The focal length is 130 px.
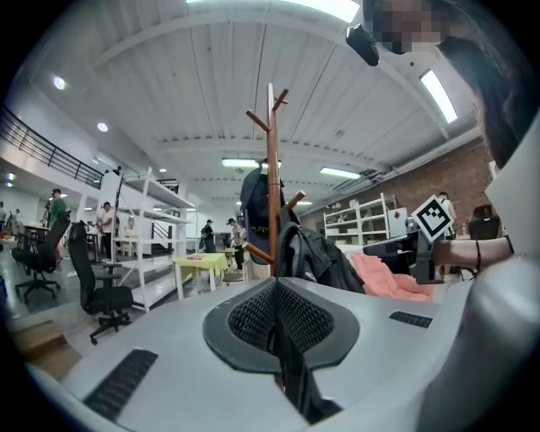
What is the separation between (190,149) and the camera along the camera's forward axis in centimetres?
214.3

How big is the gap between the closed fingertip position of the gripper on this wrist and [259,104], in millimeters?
2265

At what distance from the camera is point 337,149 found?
2.625 meters

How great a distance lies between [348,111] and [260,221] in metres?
2.474

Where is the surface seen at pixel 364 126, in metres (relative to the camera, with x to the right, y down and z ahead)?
(1.723, -1.693, 1.833)

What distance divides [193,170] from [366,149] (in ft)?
15.419

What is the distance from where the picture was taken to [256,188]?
36.2cm

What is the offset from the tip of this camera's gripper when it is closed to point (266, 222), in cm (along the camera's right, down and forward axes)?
(-2.9, -3.4, 25.9)

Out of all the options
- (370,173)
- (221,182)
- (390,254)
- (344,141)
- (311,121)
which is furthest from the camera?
(221,182)

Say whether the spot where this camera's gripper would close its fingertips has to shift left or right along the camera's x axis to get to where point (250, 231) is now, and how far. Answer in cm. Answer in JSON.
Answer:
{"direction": "left", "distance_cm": 7.1}

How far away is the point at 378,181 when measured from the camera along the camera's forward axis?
3.409 metres

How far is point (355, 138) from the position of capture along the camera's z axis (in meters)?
2.194

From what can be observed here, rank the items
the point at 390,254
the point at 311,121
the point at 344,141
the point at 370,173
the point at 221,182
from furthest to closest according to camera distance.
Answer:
the point at 221,182
the point at 370,173
the point at 344,141
the point at 311,121
the point at 390,254

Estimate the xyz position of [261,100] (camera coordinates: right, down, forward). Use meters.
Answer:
(-0.179, -1.692, 1.497)

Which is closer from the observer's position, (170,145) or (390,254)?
(390,254)

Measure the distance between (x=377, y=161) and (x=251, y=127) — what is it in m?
3.495

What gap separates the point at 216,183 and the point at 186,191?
111.9 cm

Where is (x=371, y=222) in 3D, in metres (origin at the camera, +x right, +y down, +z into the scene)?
(3.318, 0.220, 3.696)

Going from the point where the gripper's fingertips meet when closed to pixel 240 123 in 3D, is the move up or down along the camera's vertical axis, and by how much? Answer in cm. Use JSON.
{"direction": "up", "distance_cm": 167.0}

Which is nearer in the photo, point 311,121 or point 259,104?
point 259,104

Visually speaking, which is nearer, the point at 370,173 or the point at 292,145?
the point at 292,145

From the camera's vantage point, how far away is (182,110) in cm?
142.5

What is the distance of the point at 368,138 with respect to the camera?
2.124 meters

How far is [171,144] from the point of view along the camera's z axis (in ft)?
6.662

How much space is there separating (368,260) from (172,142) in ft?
12.637

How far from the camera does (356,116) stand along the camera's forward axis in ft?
5.413

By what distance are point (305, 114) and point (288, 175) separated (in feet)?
7.375
